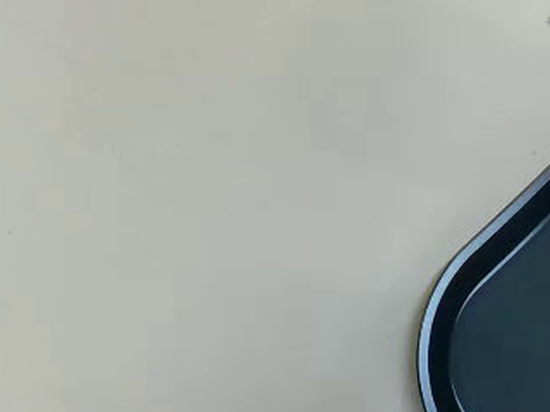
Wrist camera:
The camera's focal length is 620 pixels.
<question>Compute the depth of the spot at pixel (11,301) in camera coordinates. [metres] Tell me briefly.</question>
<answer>The spot at pixel (11,301) has a depth from the camera of 0.26 m.</answer>
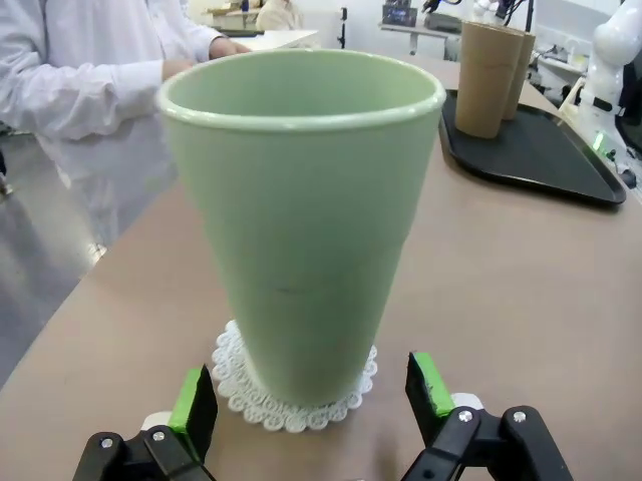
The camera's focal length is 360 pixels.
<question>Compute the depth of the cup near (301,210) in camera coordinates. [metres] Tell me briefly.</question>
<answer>The cup near (301,210) has a depth from the camera of 0.09 m.</answer>
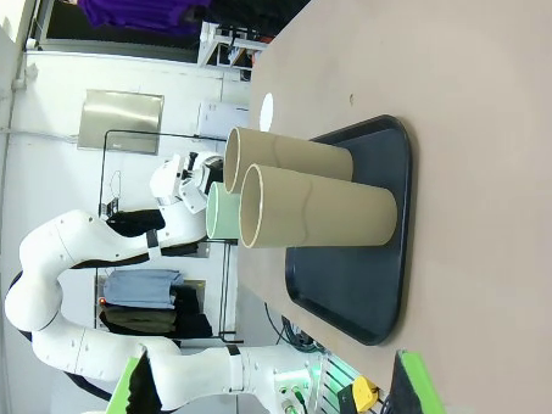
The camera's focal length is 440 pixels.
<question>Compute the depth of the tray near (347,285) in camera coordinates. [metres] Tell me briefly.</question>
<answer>The tray near (347,285) has a depth from the camera of 0.57 m.</answer>
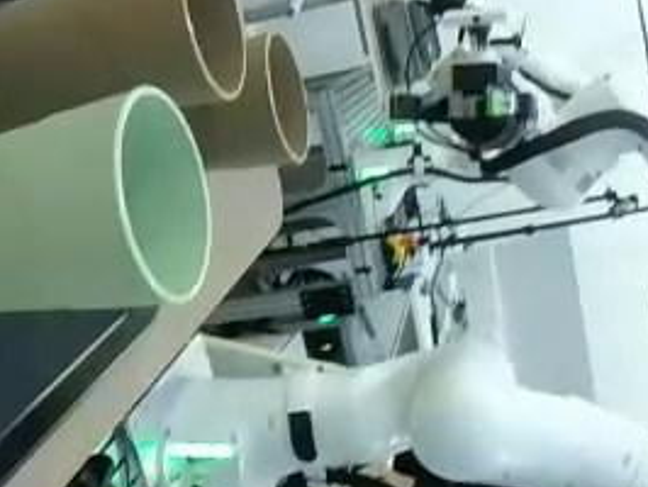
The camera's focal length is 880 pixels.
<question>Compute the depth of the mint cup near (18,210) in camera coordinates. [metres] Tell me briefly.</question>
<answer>The mint cup near (18,210) has a depth from the camera of 0.32 m.</answer>
